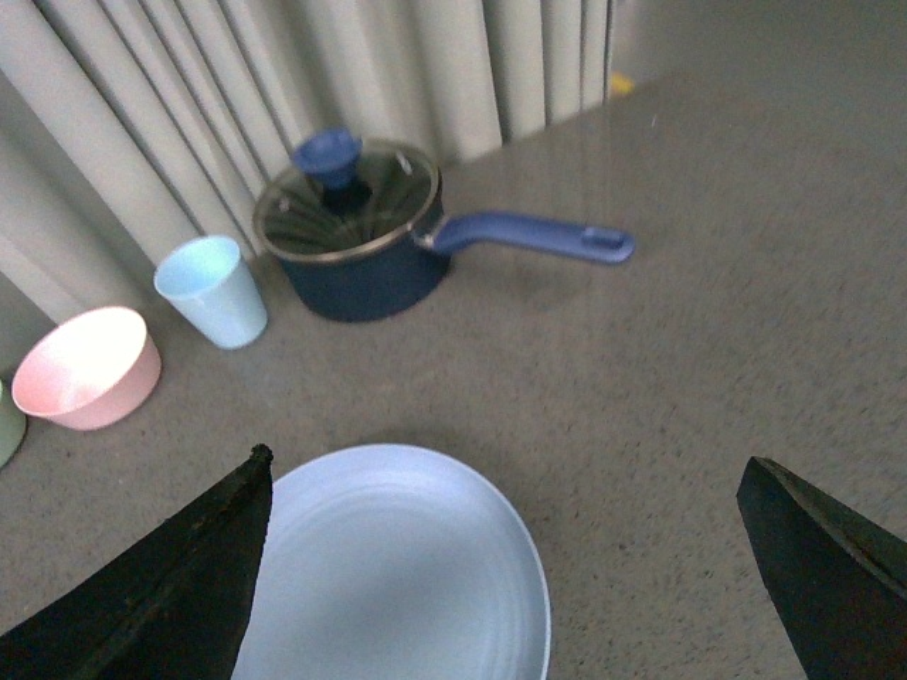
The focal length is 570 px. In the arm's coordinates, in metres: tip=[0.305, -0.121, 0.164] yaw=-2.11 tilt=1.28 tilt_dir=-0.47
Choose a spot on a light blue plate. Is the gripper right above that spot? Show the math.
Light blue plate: pixel (390, 568)
Spot straight below the gripper: below the picture
Error right in the picture ≈ -0.108 m
Error up in the picture ≈ 0.091 m
Picture right, in the arm's axes = (cos(yaw), sin(yaw)) = (cos(-2.11), sin(-2.11)) = (-0.513, -0.858)
Picture up, in the arm's axes = (-sin(yaw), cos(yaw)) = (0.858, -0.513)
Move = error right × picture right + error up × picture up = -0.108 × (-0.513, -0.858) + 0.091 × (0.858, -0.513) = (0.133, 0.046) m
Goal = tip + move = (0.305, -0.121) + (0.133, 0.046) = (0.438, -0.075) m
Distance to move = √(0.133² + 0.046²) = 0.141 m
Lined up (within 0.02 m)? 0.141 ≥ 0.02, so no
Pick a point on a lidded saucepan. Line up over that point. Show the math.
Lidded saucepan: pixel (356, 248)
Spot straight below the gripper: below the picture
Error right in the picture ≈ -0.127 m
Error up in the picture ≈ 0.309 m
Picture right, in the arm's axes = (cos(yaw), sin(yaw)) = (cos(-2.11), sin(-2.11)) = (-0.513, -0.858)
Picture up, in the arm's axes = (-sin(yaw), cos(yaw)) = (0.858, -0.513)
Move = error right × picture right + error up × picture up = -0.127 × (-0.513, -0.858) + 0.309 × (0.858, -0.513) = (0.330, -0.050) m
Goal = tip + move = (0.305, -0.121) + (0.330, -0.050) = (0.635, -0.171) m
Distance to move = √(0.330² + (-0.050)²) = 0.334 m
Already lined up (within 0.02 m)? 0.334 ≥ 0.02, so no
